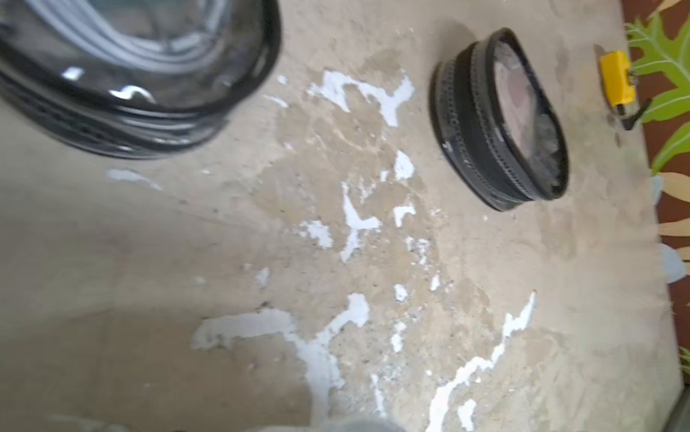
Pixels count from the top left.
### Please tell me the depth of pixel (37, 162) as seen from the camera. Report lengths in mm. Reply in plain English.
Looking through the camera, pixel (37, 162) is about 106 millimetres away.

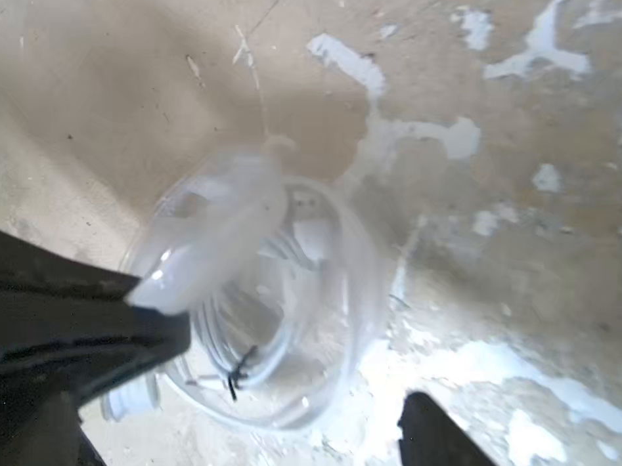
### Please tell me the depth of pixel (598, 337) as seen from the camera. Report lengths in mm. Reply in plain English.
Looking through the camera, pixel (598, 337) is about 154 millimetres away.

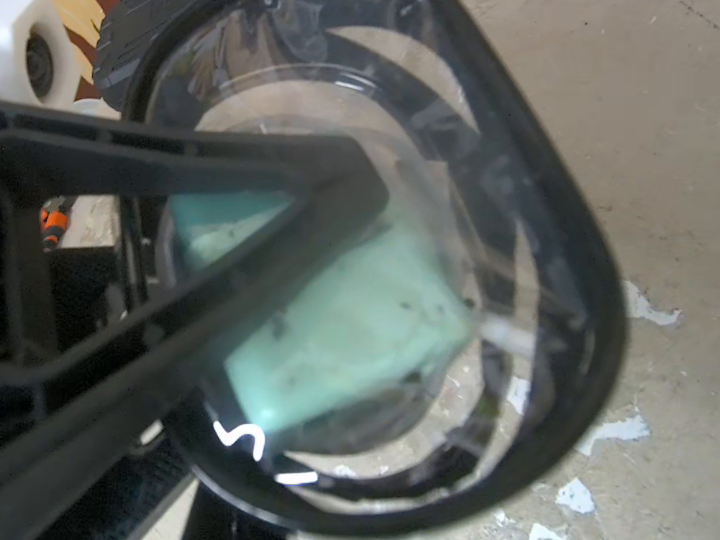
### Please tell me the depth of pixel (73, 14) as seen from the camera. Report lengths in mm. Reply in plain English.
Looking through the camera, pixel (73, 14) is about 523 millimetres away.

